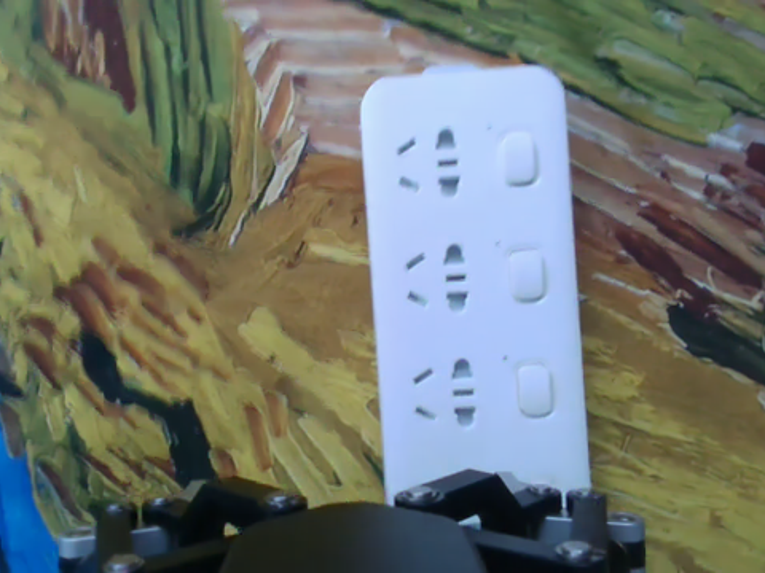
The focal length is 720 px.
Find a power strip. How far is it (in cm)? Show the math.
Location: (477, 272)
Edge pixels: (371, 289), (576, 276)
Span in the image = √((576 - 371)² + (289 - 276)²) = 205 px
Physical span ≈ 7.3 cm
Distance = focal length × physical span / span in the image = 720 × 7.3 / 205 = 25.6 cm
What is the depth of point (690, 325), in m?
0.285
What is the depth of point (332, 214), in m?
0.284
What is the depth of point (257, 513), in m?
0.136
